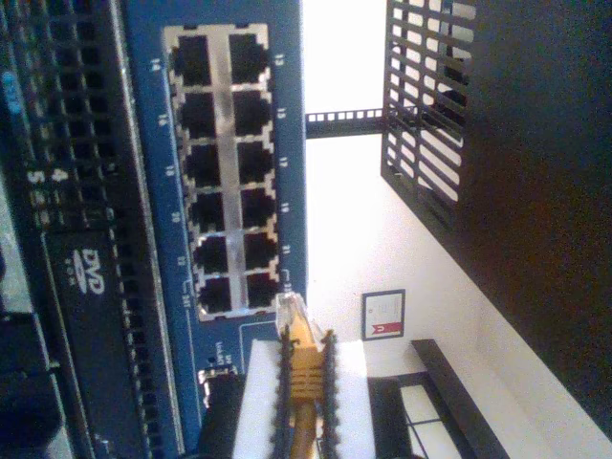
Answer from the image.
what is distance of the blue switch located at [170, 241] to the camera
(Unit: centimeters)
16.6 cm
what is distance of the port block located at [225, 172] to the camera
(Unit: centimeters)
16.2 cm
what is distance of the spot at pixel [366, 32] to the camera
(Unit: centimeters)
243.4 cm
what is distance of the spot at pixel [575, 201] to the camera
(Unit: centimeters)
28.8 cm
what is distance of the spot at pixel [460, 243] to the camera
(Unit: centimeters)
43.4 cm
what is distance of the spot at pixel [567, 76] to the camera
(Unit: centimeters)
28.6 cm
